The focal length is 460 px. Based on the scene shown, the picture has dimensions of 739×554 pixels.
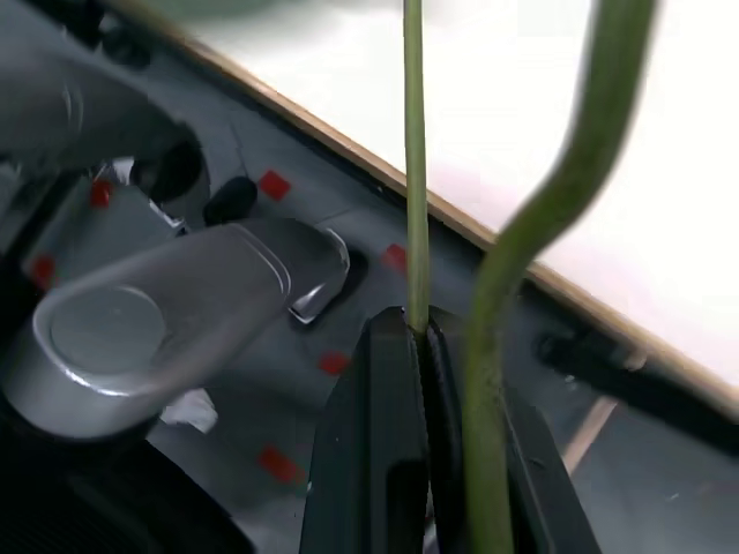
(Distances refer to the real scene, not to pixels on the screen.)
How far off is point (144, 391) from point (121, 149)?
32.3 cm

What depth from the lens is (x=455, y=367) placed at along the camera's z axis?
0.071m

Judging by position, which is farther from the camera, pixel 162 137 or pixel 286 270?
pixel 162 137

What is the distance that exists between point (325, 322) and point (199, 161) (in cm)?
36.3

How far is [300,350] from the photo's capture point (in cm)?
84.7

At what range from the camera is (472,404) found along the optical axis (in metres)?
0.063

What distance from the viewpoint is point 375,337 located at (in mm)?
76

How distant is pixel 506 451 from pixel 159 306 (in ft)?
0.775

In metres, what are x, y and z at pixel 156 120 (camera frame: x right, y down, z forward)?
(-0.228, -0.172, 0.499)

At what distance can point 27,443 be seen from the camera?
0.236 meters

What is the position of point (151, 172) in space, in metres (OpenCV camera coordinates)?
(-0.254, -0.125, 0.544)

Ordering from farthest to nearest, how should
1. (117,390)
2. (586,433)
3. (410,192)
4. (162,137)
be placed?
(586,433) → (162,137) → (117,390) → (410,192)

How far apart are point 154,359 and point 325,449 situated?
21.2 centimetres

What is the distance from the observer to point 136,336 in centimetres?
24.4

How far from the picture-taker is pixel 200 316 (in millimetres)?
271

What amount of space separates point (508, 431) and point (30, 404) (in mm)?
254

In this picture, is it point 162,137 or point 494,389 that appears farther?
point 162,137

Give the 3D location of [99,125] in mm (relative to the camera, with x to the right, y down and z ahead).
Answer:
(-247, -142, 423)

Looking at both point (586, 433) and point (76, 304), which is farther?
point (586, 433)

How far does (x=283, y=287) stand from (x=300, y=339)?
0.505 m

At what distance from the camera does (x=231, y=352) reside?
0.294 m

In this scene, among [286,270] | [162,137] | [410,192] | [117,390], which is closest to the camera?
[410,192]

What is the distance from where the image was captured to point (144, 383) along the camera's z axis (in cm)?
23.9
